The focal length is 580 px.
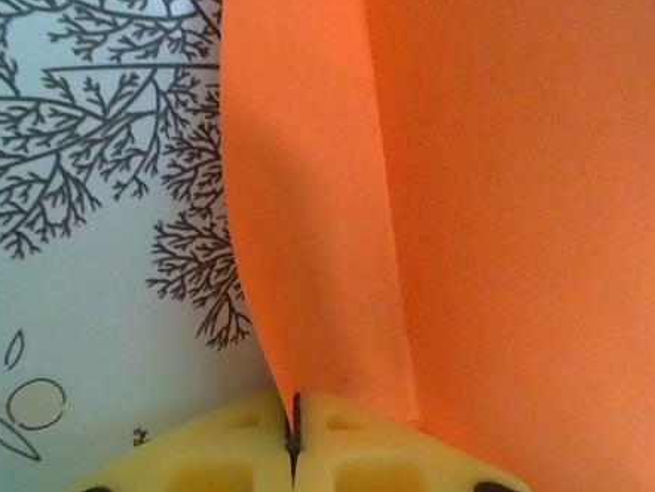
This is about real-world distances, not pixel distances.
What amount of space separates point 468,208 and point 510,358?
0.083ft

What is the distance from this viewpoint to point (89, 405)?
79mm

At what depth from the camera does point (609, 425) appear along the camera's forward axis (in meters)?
0.091

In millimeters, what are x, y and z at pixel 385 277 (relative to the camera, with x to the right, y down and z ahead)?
(9, 5, 98)

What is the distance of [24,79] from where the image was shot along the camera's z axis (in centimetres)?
6.3

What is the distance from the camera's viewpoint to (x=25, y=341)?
0.071 m

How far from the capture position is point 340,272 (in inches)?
3.64

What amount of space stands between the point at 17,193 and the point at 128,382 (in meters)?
0.031

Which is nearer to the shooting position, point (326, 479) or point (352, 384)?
point (326, 479)

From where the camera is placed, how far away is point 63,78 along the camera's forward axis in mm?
66

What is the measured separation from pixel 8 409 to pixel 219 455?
0.028 metres

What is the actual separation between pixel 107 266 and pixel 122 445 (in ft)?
0.090

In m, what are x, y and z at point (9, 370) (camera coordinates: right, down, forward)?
(-0.040, 0.016, 0.071)

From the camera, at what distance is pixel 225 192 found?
0.267 feet

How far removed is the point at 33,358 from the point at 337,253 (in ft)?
0.150

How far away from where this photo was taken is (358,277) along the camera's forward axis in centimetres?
9.5

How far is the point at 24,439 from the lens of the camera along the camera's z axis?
0.245 feet

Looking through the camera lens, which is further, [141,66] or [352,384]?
[352,384]

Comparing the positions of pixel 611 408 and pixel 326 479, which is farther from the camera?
pixel 611 408

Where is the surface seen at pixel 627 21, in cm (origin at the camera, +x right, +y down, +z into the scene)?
(3.7, -2.8, 7.3)
